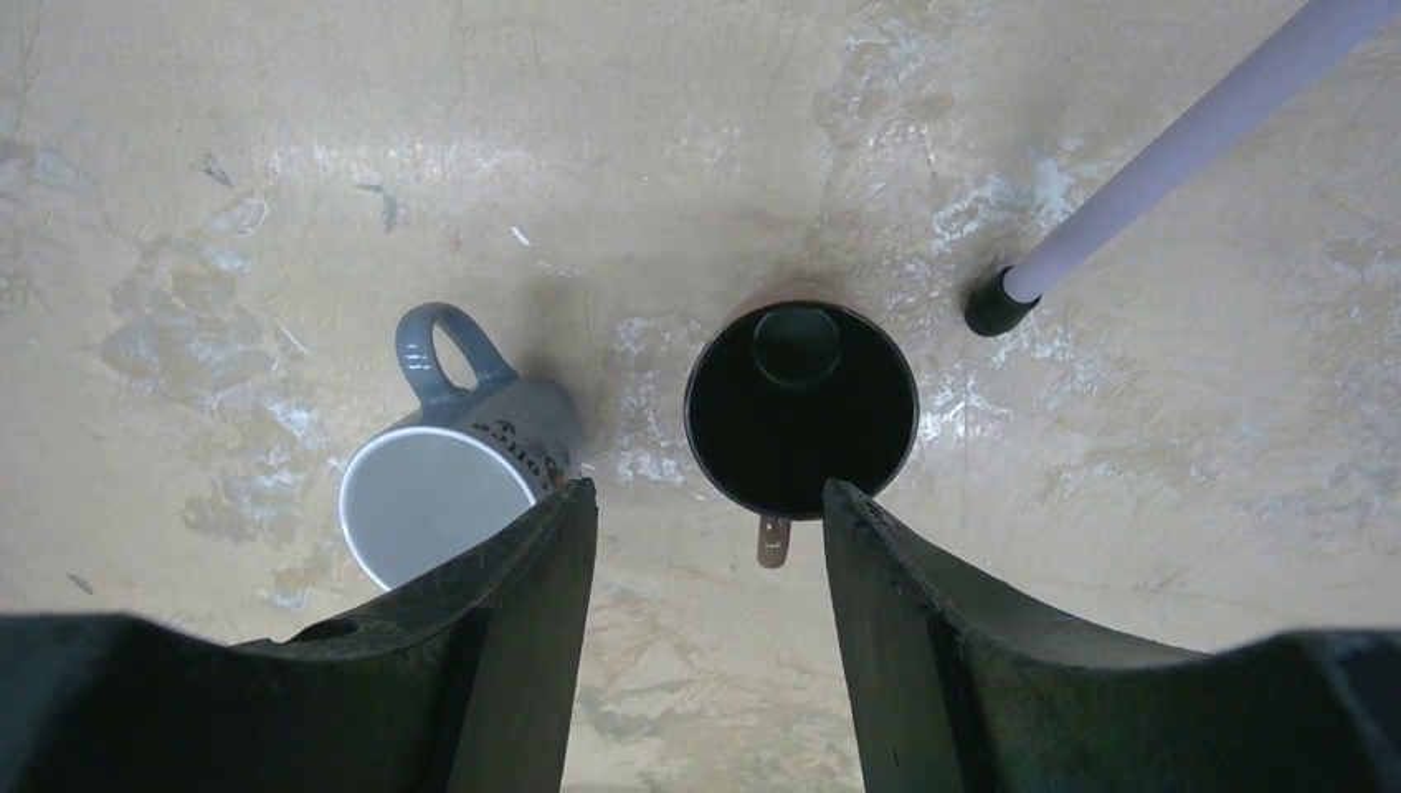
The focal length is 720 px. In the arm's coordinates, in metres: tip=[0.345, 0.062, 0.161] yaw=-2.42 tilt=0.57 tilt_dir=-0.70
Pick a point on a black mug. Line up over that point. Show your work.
Black mug: at (802, 403)
Spot straight below the gripper: (735, 409)
Error right in the picture ≈ 0.024 m
Error up in the picture ≈ -0.008 m
Picture right, in the arm's axes = (cos(yaw), sin(yaw)) = (cos(-2.42), sin(-2.42)) = (-0.751, -0.661)
Picture up, in the arm's axes = (-sin(yaw), cos(yaw)) = (0.661, -0.751)
Move = error right × picture right + error up × picture up = 0.024 × (-0.751, -0.661) + (-0.008) × (0.661, -0.751) = (-0.023, -0.010) m
New position = tip + move = (0.345, 0.062) + (-0.023, -0.010) = (0.322, 0.052) m
Distance to move = √((-0.023)² + (-0.010)²) = 0.025 m
Lined up before the move (within 0.02 m)? 0.025 ≥ 0.02, so no
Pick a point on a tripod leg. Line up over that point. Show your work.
Tripod leg: at (1157, 151)
Spot straight below the gripper: (735, 409)
Error right in the picture ≈ 0.110 m
Error up in the picture ≈ 0.080 m
Picture right, in the arm's axes = (cos(yaw), sin(yaw)) = (cos(-2.42), sin(-2.42)) = (-0.751, -0.661)
Picture up, in the arm's axes = (-sin(yaw), cos(yaw)) = (0.661, -0.751)
Move = error right × picture right + error up × picture up = 0.110 × (-0.751, -0.661) + 0.080 × (0.661, -0.751) = (-0.030, -0.133) m
New position = tip + move = (0.345, 0.062) + (-0.030, -0.133) = (0.315, -0.071) m
Distance to move = √((-0.030)² + (-0.133)²) = 0.136 m
Lined up before the move (within 0.02 m)? 0.136 ≥ 0.02, so no
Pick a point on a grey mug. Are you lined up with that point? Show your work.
Grey mug: at (446, 479)
Spot straight below the gripper: (735, 409)
Error right in the picture ≈ -0.088 m
Error up in the picture ≈ -0.016 m
Picture right, in the arm's axes = (cos(yaw), sin(yaw)) = (cos(-2.42), sin(-2.42)) = (-0.751, -0.661)
Picture up, in the arm's axes = (-sin(yaw), cos(yaw)) = (0.661, -0.751)
Move = error right × picture right + error up × picture up = -0.088 × (-0.751, -0.661) + (-0.016) × (0.661, -0.751) = (0.056, 0.070) m
New position = tip + move = (0.345, 0.062) + (0.056, 0.070) = (0.401, 0.132) m
Distance to move = √(0.056² + 0.070²) = 0.090 m
Lined up (within 0.02 m)? 0.090 ≥ 0.02, so no
